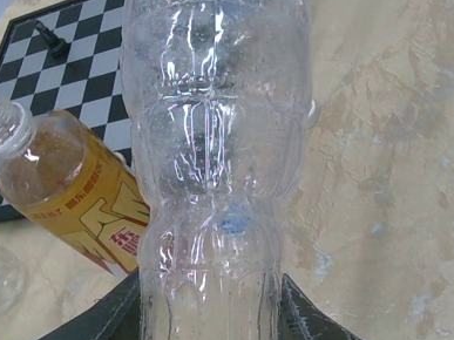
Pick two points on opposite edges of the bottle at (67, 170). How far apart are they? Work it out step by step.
Real size ≈ 6.0 cm
Edge pixels: (28, 217), (97, 137)
Apparent size = √((97 - 28)² + (217 - 137)²) = 106 px
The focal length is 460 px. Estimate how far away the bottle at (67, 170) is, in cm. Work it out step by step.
Distance from the camera = focal length × real size / apparent size = 460 × 6.0 / 106 = 26.0 cm
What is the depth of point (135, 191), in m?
0.30
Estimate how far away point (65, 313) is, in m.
0.38
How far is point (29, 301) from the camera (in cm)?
40.0
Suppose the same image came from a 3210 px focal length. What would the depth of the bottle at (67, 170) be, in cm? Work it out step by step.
Distance from the camera = focal length × real size / apparent size = 3210 × 6.0 / 106 = 181.7 cm
